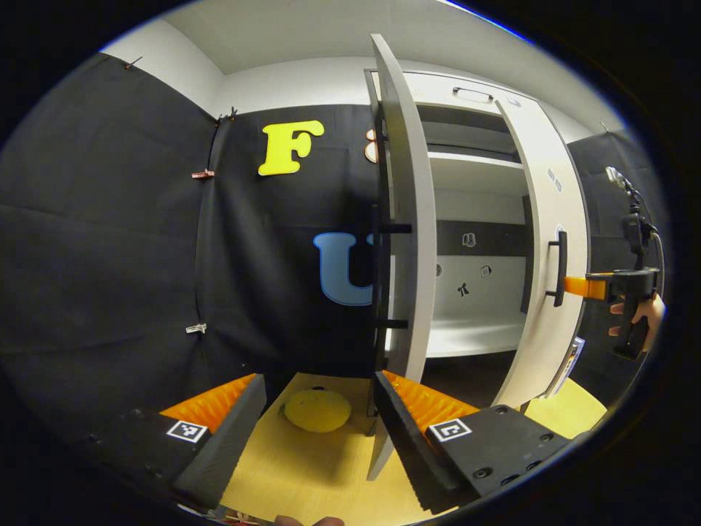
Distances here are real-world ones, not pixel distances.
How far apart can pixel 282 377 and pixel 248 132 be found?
1324 millimetres

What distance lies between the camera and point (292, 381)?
2.740 ft

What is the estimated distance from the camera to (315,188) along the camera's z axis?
0.898 metres

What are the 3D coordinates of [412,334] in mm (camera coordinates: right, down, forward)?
(51, 65, 177)

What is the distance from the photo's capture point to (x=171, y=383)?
22.01 inches

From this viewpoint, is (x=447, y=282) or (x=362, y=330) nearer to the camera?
(x=447, y=282)

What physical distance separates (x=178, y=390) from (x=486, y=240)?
1.249 meters

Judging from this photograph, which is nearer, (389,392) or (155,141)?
(389,392)

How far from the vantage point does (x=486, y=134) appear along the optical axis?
498 mm

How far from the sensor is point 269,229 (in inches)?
35.37

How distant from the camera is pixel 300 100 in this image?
0.877m

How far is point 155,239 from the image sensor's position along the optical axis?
0.579 metres

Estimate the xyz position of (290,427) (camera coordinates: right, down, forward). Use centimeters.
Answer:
(-15.6, 55.3, 50.9)

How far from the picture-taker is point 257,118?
873 millimetres

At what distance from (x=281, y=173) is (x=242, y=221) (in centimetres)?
28.4

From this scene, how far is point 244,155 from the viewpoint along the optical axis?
0.871 meters

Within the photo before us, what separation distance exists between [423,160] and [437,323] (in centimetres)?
56.0

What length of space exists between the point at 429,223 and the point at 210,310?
936 mm

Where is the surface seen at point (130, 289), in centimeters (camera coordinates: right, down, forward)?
(-66.3, 9.2, 46.9)

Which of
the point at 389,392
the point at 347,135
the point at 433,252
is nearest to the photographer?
the point at 389,392

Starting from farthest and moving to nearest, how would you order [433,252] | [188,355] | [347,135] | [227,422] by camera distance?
[347,135], [188,355], [433,252], [227,422]

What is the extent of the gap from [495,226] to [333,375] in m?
0.921

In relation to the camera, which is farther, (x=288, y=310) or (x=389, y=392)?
(x=288, y=310)
